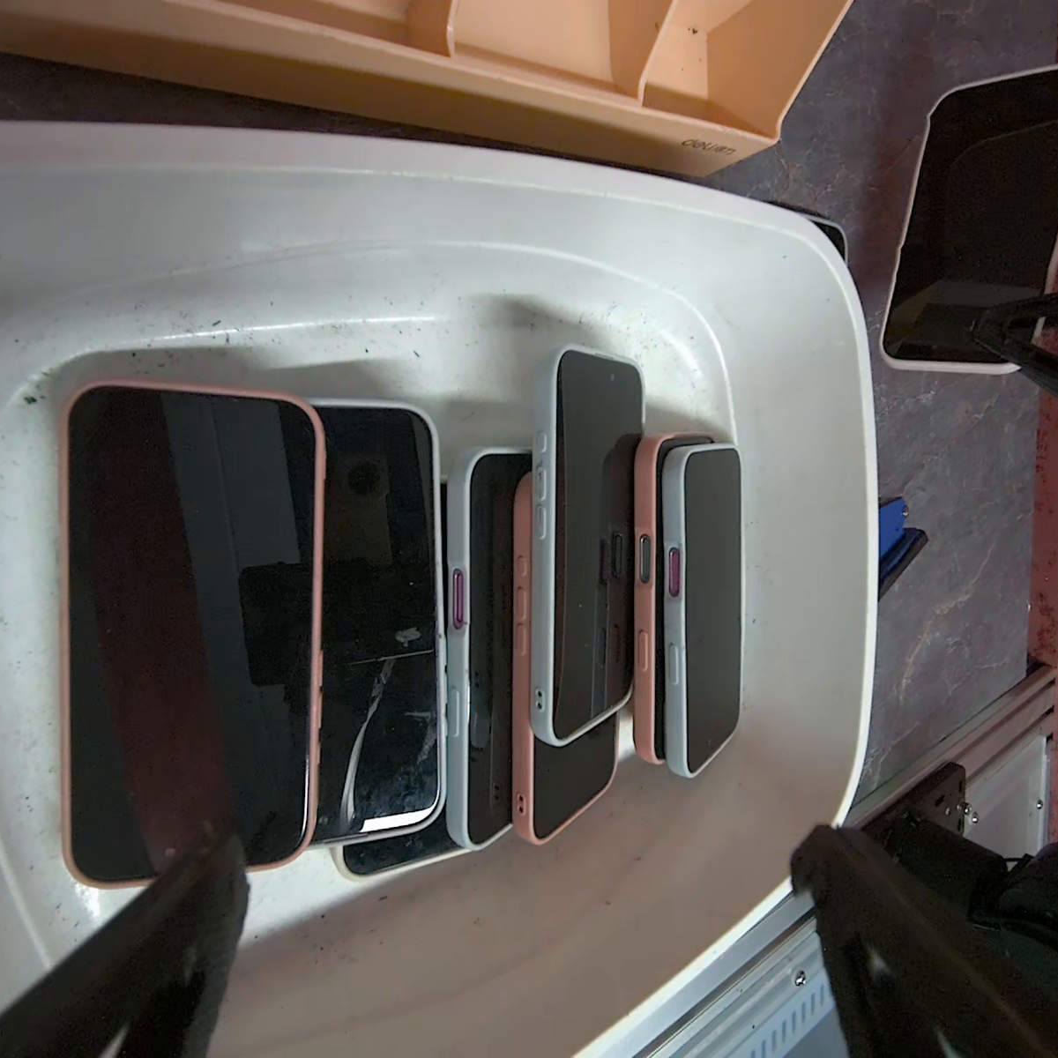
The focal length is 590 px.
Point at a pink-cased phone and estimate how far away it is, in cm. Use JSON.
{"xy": [655, 446], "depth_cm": 26.8}
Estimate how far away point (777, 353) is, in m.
0.288
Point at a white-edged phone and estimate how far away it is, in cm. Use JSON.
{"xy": [703, 468], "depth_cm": 27.9}
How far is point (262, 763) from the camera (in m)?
0.194
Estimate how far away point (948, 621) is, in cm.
49.6
